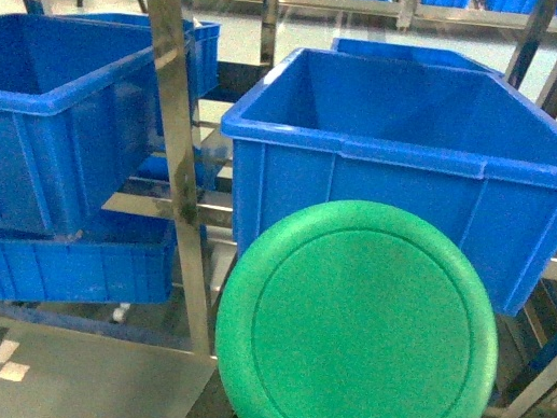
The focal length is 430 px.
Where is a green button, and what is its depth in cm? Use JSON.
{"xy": [356, 335], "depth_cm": 6.6}
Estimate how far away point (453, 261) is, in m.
0.06
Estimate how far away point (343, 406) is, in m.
0.07
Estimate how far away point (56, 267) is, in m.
0.93
